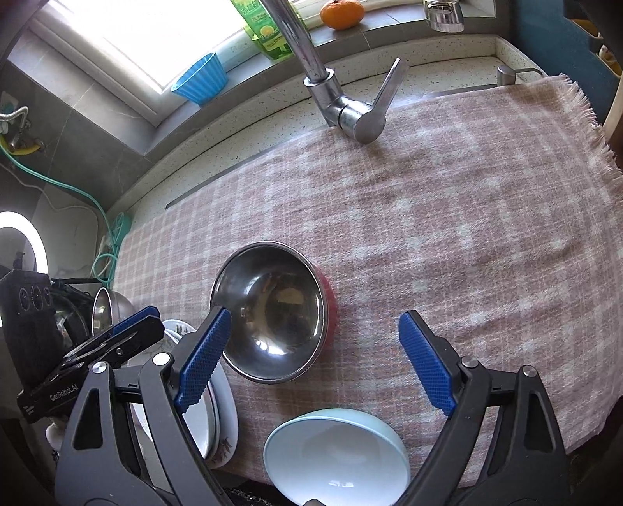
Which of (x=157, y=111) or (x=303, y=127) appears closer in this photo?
(x=303, y=127)

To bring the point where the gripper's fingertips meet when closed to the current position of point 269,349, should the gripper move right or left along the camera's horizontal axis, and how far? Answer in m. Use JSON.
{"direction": "left", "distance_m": 0.039}

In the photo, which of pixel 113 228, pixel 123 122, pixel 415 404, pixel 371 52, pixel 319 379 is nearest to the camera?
pixel 415 404

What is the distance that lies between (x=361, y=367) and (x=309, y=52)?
299mm

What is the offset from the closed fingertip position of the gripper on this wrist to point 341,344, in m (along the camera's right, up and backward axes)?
(0.024, -0.050, -0.068)

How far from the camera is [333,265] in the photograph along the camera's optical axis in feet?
0.726

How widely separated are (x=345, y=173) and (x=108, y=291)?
0.408 m

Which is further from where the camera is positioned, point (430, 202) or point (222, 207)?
point (222, 207)

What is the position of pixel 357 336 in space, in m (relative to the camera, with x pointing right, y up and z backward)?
(0.039, -0.078, -0.194)

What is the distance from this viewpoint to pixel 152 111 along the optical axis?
0.436 metres

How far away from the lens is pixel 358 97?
1.067 feet

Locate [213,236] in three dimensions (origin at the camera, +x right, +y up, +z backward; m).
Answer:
(-0.132, 0.013, -0.303)

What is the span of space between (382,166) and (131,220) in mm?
671

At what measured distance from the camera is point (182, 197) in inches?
17.05

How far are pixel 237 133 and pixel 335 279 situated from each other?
1.223 ft

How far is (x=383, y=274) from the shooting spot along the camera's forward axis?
0.200m

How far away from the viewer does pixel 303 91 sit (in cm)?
35.7

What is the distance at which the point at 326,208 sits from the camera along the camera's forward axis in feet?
0.800

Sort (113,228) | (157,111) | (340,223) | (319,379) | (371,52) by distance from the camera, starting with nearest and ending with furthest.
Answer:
(319,379) < (340,223) < (371,52) < (157,111) < (113,228)

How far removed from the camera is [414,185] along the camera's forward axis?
21.3 centimetres

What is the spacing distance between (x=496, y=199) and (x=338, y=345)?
0.199m

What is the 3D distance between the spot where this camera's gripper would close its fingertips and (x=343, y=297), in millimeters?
84

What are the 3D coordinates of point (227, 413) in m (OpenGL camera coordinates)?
(-0.085, -0.167, -0.187)

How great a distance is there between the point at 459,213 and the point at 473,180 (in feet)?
0.130

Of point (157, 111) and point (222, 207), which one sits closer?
point (222, 207)

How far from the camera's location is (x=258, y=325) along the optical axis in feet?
0.692

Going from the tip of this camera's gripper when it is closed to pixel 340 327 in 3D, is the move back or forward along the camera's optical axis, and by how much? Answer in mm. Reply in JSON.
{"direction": "forward", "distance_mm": 73}
